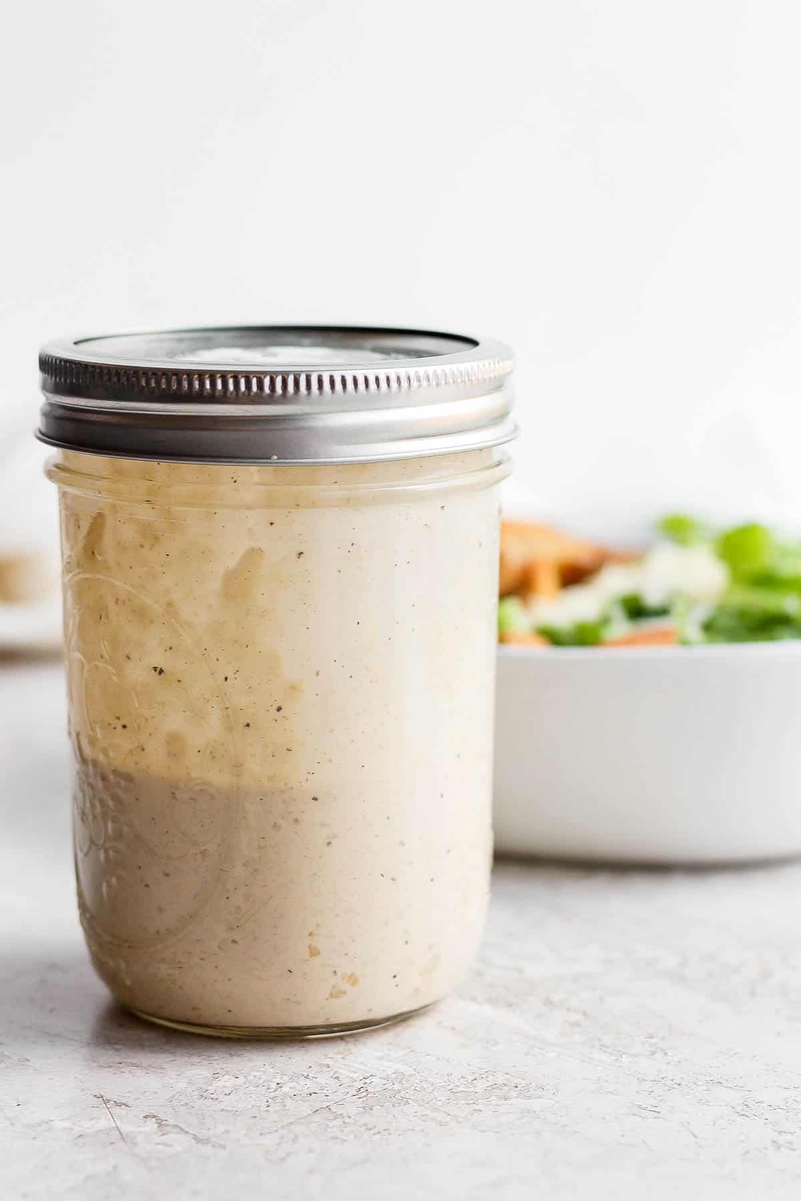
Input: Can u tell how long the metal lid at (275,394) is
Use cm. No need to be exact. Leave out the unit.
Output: 9
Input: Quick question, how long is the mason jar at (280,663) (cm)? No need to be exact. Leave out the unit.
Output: 14
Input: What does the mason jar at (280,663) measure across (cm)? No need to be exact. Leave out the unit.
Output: 8
